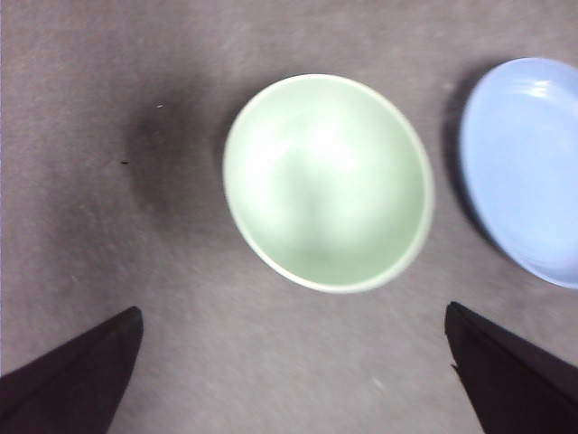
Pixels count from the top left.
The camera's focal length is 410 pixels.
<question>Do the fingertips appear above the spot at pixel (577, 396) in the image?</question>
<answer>Yes.</answer>
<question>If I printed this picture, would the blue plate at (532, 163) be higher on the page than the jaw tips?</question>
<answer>Yes.</answer>
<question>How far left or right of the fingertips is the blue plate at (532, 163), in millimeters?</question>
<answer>Right 206 millimeters.</answer>
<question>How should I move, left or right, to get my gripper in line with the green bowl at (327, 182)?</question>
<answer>Right.</answer>
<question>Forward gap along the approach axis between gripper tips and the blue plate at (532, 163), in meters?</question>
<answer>0.251 meters.</answer>
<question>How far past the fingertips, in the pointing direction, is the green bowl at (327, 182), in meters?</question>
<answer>0.196 meters.</answer>
